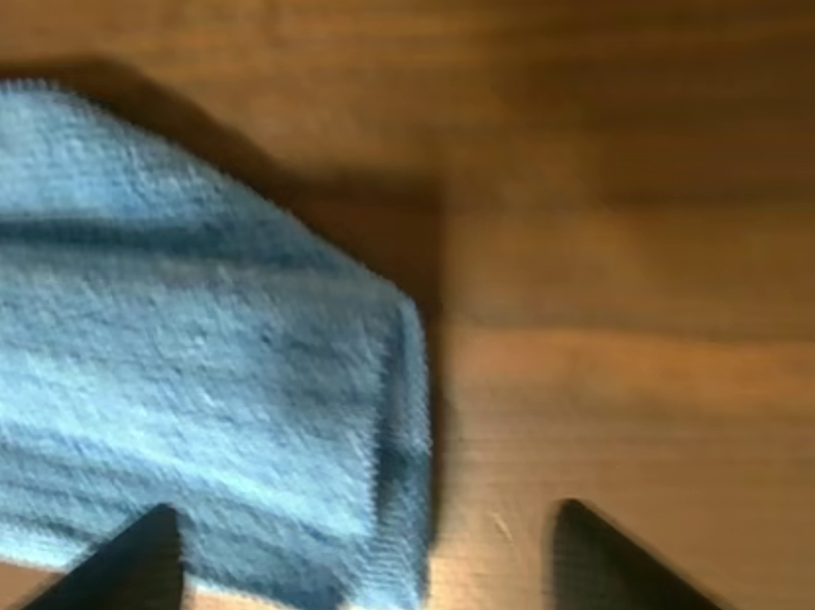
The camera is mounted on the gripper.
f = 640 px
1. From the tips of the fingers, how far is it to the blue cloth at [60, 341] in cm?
Approx. 8.3 cm.
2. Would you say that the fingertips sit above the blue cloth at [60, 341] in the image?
No.
